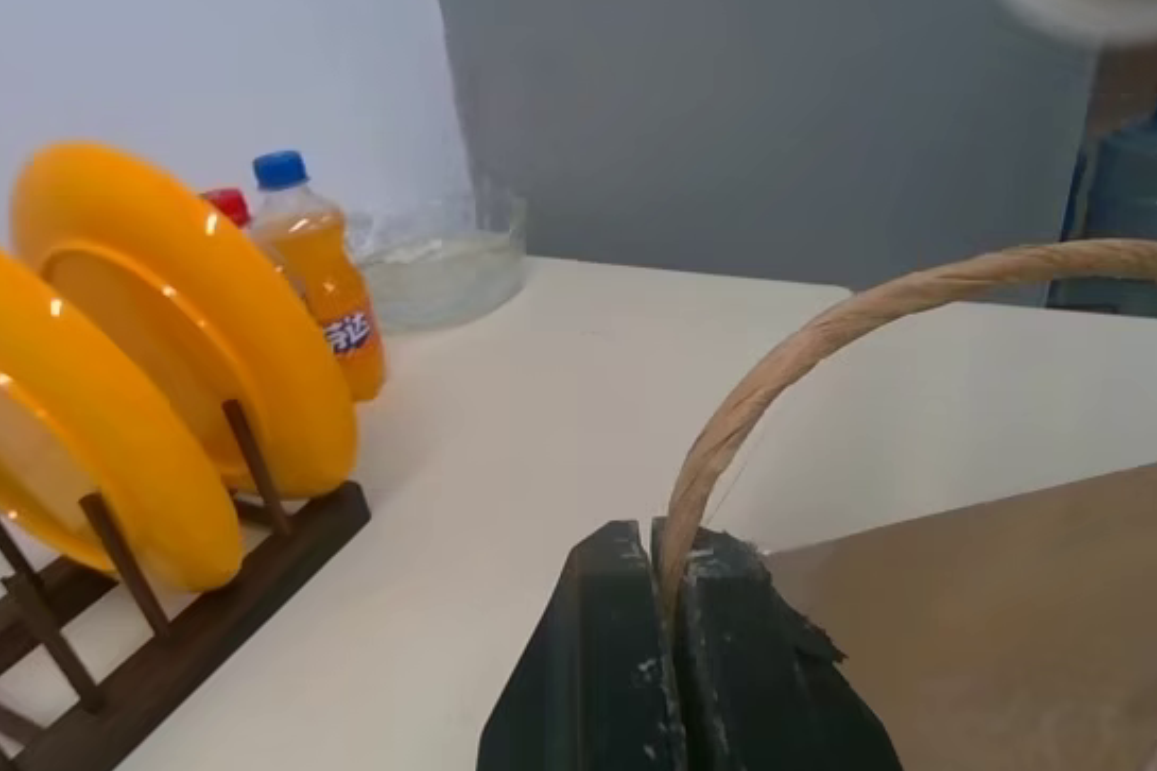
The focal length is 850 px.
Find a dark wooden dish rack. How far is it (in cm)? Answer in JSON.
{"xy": [134, 661], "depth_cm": 35.3}
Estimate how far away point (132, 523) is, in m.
0.328
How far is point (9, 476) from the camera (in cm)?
35.8
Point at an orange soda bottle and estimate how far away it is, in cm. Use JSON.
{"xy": [313, 255], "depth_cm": 49.1}
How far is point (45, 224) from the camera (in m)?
0.352
